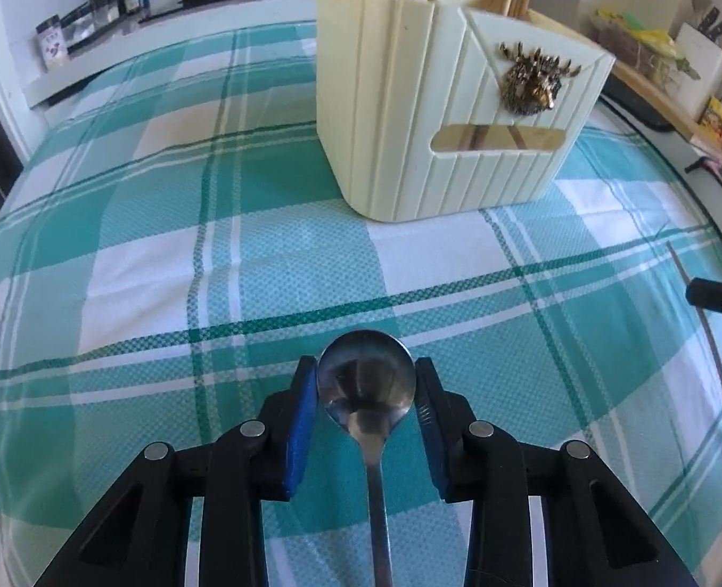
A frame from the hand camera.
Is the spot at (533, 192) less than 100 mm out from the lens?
No.
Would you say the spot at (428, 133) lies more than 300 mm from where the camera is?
No.
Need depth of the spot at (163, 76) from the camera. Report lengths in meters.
Approximately 0.301 m.
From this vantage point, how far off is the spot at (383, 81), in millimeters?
Roughly 113 mm.
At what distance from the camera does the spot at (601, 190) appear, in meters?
It's 0.233 m away.
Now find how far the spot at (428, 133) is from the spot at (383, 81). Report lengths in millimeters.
I get 33 mm.
